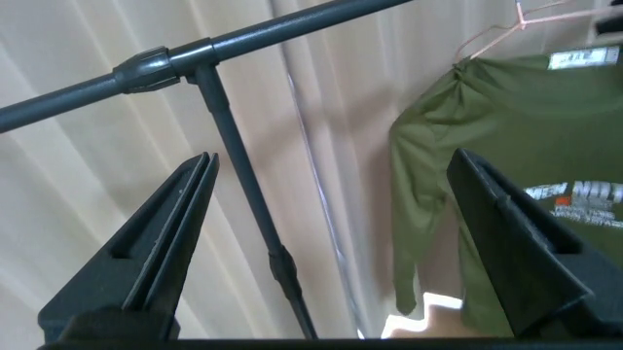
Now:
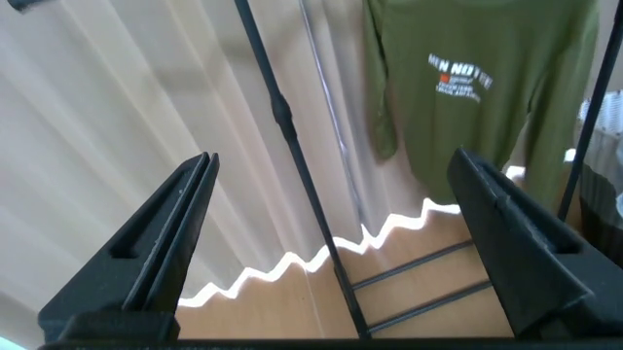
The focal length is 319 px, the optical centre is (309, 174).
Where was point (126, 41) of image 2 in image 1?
[69, 155]
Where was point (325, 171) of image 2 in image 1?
[320, 284]
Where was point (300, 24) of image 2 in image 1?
[296, 132]
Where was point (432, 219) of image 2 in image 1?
[435, 317]
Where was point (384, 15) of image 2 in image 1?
[409, 136]
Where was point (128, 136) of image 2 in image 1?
[68, 263]
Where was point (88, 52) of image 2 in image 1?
[13, 169]
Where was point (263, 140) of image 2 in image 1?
[246, 256]
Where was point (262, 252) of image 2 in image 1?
out of view
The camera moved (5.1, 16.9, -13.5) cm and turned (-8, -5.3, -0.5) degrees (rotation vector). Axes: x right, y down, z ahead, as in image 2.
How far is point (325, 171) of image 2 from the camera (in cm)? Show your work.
In image 1: (320, 284)
Lens distortion: small
Corrected for the turn = (320, 284) rotated by (8, 5.3, 0.5) degrees = (348, 237)
Parallax in y = 237 - 171 = 66 px
Pixels from centre = 237 - 174 = 63 px
Depth = (focal length * move down - pixels from centre * move ahead) / parallax = (319 * 16.9 - 63 * (-13.5)) / 66 = (5391.1 - (-850.5)) / 66 = 6241.6 / 66 = 94.6 cm
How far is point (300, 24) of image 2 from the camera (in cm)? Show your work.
In image 1: (296, 132)
Lens distortion: small
Corrected for the turn = (296, 132) rotated by (8, 5.3, 0.5) degrees = (326, 85)
Parallax in y = 85 - 24 = 61 px
Pixels from centre = 85 - 174 = -89 px
Depth = (focal length * move down - pixels from centre * move ahead) / parallax = (319 * 16.9 - (-89) * (-13.5)) / 61 = (5391.1 - 1201.5) / 61 = 4189.6 / 61 = 68.7 cm
